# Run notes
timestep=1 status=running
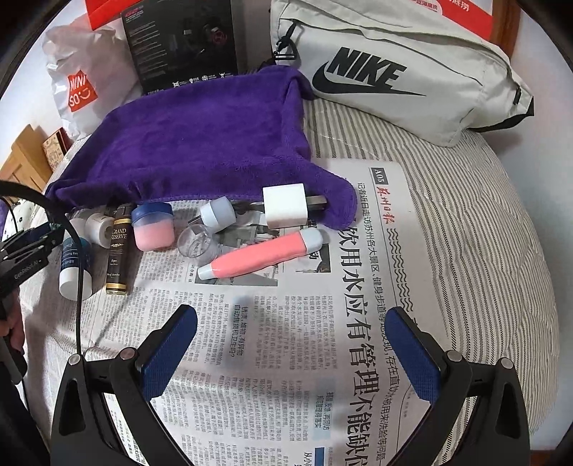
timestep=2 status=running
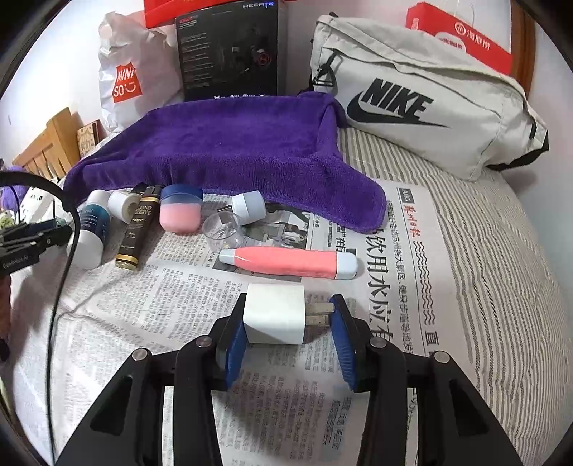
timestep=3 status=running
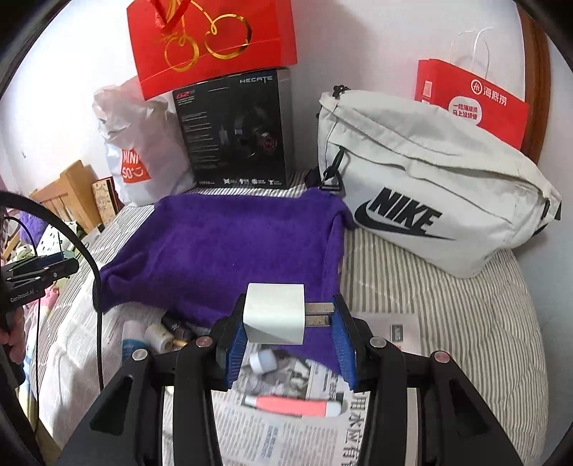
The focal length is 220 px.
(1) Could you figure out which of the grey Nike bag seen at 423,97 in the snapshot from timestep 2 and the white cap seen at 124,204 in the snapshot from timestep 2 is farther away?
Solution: The grey Nike bag.
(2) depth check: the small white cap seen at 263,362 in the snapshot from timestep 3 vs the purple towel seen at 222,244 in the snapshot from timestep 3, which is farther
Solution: The purple towel.
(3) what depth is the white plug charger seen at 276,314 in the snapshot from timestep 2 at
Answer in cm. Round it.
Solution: Approximately 10 cm.
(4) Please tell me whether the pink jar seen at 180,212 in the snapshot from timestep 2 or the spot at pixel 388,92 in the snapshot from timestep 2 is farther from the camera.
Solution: The spot at pixel 388,92 in the snapshot from timestep 2.
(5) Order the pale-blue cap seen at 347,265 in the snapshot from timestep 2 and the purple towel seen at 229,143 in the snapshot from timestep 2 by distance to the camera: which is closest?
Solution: The pale-blue cap.
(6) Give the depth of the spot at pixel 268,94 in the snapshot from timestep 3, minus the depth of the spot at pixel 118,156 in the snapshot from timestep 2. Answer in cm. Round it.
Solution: 6 cm.
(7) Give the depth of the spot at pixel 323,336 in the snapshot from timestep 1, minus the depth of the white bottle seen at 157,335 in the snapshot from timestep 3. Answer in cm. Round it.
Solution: -7 cm.
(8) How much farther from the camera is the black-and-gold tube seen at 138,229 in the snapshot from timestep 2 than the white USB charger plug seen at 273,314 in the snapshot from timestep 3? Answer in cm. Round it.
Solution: 5 cm.
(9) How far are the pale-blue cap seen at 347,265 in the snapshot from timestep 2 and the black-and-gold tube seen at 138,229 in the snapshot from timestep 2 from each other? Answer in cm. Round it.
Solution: Approximately 16 cm.
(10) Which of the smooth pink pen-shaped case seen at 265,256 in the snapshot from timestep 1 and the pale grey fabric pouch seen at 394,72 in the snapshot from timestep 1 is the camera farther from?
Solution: The pale grey fabric pouch.
